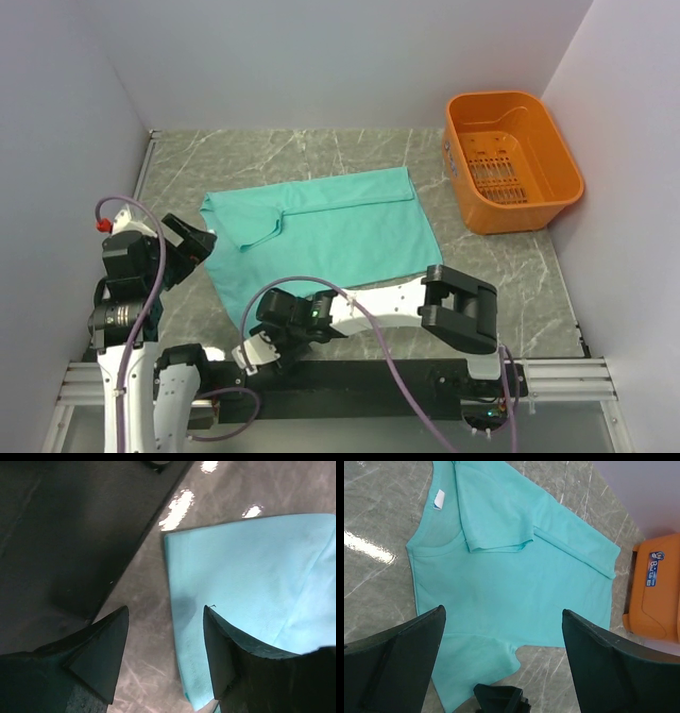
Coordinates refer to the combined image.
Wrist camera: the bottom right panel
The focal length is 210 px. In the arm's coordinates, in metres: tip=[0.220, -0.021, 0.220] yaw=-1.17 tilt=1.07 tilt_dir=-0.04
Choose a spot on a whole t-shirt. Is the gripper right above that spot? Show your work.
Whole t-shirt: pixel (517, 576)
Going straight down, the gripper lands at: (425, 603)
Error right in the image ≈ 0.180 m
Error up in the image ≈ 0.052 m
Image right, in the arm's axes = (cos(yaw), sin(yaw)) = (cos(-1.17), sin(-1.17)) = (0.390, -0.921)
Image up, in the arm's axes = (-sin(yaw), cos(yaw)) = (0.921, 0.390)
Move = error right * image right + error up * image up = 0.180 * (0.390, -0.921) + 0.052 * (0.921, 0.390) = (0.118, -0.146) m
Target = tip + move = (0.220, -0.021) + (0.118, -0.146) = (0.338, -0.167) m
Distance to move = sqrt(0.118^2 + (-0.146)^2) = 0.188 m
Lined up (within 0.02 m)? 0.188 >= 0.02, so no
